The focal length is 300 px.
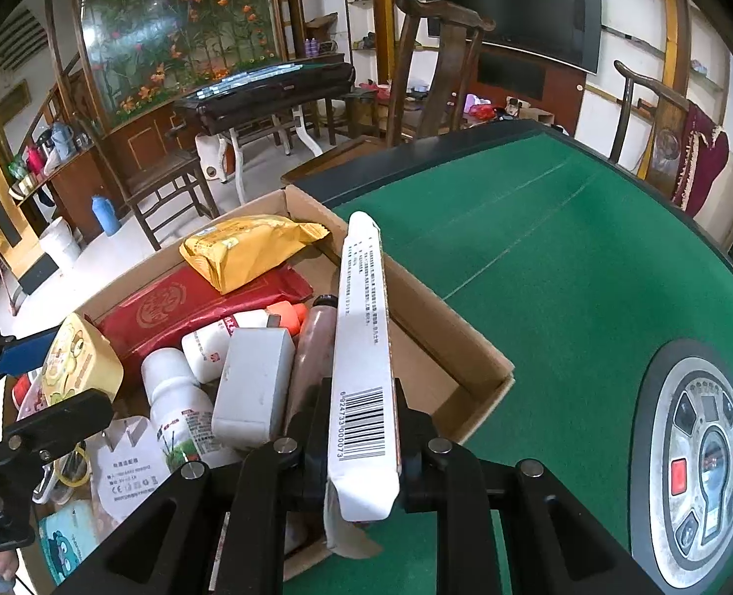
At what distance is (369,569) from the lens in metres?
0.092

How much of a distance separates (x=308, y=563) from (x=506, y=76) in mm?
2413

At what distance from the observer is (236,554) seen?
0.038m

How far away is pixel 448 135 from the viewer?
381 millimetres

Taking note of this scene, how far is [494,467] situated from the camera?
0.071m

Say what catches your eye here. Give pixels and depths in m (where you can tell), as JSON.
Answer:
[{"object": "yellow snack packet", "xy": [248, 247], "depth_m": 0.156}, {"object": "round control panel", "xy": [702, 461]}, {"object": "red packet", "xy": [188, 308], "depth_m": 0.153}, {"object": "long white barcoded carton", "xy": [362, 341], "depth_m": 0.095}, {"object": "brown bottle", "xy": [313, 341], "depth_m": 0.134}, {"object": "white block", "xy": [256, 381], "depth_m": 0.103}]

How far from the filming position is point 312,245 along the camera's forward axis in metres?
0.221

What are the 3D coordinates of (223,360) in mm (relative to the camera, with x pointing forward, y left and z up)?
(132, 69, -30)

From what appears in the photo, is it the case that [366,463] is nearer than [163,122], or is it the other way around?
[366,463]

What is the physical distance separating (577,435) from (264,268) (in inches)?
7.99

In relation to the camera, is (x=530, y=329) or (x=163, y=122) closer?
(x=530, y=329)

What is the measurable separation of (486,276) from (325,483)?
176 mm

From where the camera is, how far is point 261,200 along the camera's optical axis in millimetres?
211

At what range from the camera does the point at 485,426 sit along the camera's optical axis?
134mm

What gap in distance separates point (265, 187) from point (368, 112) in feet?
3.323

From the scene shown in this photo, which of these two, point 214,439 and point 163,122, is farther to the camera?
point 163,122

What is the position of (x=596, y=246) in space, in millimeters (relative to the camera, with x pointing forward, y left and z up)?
(222, -217, 50)

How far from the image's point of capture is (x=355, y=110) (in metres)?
2.057
